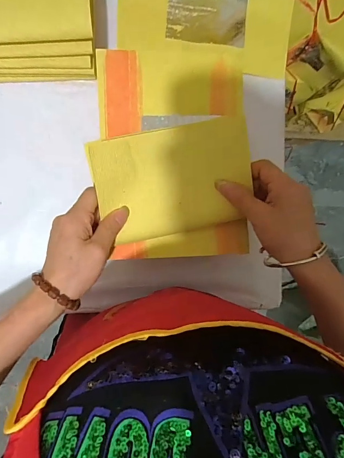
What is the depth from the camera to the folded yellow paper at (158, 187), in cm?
32.6
